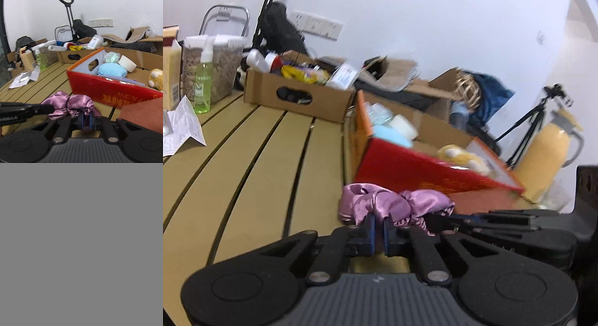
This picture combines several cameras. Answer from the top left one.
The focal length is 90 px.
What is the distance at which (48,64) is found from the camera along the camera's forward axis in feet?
1.536

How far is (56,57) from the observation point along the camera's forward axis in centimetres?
50.8

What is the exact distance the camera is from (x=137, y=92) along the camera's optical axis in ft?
0.413

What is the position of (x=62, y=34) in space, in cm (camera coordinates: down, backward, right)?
(-61.2, -107.3, -25.2)

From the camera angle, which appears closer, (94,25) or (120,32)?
(120,32)

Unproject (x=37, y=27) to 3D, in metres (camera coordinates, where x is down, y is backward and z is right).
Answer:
(-0.874, -1.174, -0.697)

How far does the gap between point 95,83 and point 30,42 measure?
1.416 meters

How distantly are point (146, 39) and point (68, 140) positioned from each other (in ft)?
1.617

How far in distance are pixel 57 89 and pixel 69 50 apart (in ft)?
0.644

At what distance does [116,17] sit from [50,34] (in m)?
0.901

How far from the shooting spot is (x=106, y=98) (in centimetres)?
17.5

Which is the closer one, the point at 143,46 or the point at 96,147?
the point at 96,147

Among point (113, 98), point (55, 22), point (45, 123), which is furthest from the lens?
point (55, 22)

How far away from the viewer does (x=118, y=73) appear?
235 millimetres

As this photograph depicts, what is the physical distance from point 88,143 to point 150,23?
0.917 meters

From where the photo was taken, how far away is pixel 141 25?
1.886 ft

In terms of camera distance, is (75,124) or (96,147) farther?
(75,124)

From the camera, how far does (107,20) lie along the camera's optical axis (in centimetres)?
73.1

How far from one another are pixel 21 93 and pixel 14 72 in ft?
3.581

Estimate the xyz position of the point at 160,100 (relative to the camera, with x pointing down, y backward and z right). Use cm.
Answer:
(2.4, -9.8, 11.6)

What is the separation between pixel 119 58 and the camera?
0.955ft

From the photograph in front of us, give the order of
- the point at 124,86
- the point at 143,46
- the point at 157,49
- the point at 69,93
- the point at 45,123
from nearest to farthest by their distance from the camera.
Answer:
the point at 45,123, the point at 124,86, the point at 69,93, the point at 143,46, the point at 157,49

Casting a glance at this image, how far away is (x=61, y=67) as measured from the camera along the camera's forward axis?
0.412 metres
